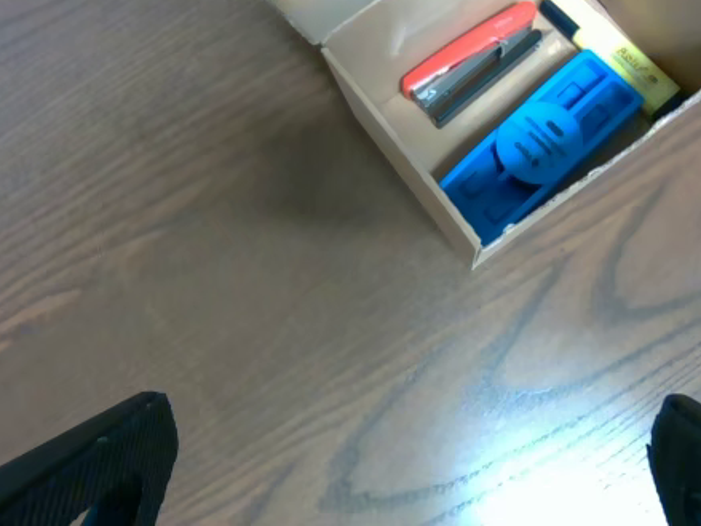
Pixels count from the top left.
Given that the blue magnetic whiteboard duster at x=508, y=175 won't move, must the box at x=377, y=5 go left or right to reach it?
Right
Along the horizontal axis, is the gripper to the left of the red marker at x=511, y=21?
Yes
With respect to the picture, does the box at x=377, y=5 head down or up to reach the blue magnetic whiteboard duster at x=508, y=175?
Down
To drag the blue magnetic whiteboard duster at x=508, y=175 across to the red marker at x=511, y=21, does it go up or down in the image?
Up
